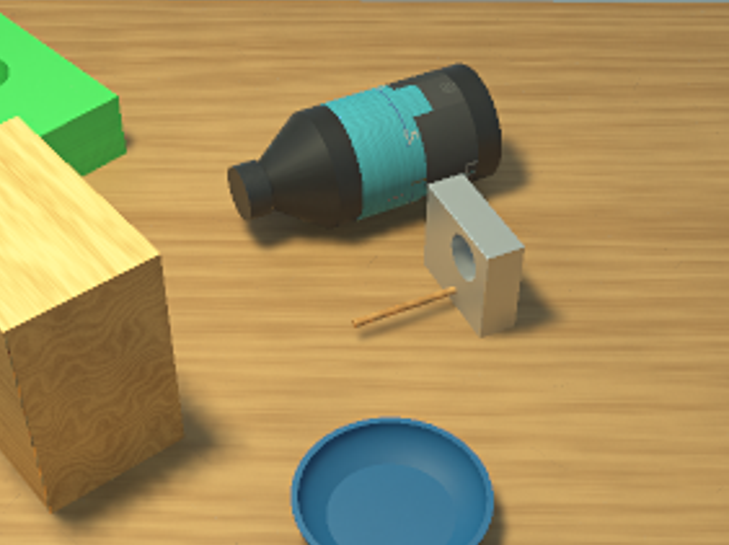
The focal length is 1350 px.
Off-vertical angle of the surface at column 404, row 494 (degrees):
90
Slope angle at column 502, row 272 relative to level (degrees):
90
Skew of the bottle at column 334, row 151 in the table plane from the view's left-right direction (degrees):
27
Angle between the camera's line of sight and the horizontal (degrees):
43
